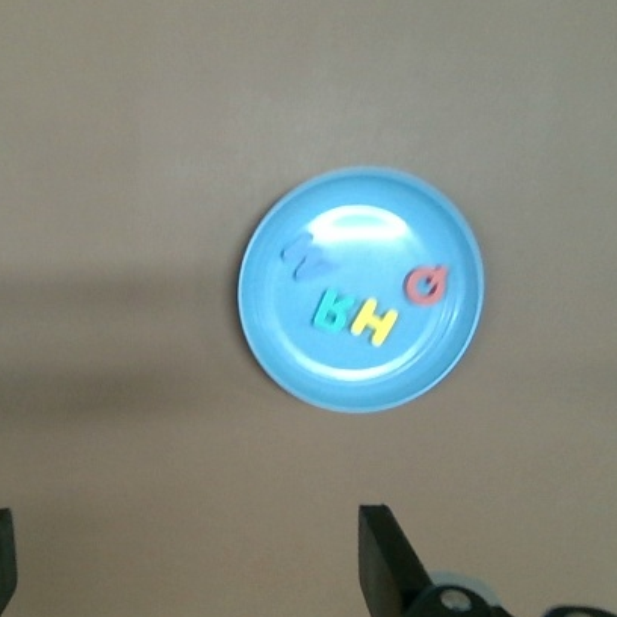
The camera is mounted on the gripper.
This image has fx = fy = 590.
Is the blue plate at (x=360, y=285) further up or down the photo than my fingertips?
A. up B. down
A
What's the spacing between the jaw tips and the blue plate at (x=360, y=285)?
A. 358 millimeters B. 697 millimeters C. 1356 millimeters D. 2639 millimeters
A
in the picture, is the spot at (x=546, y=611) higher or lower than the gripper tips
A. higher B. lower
B
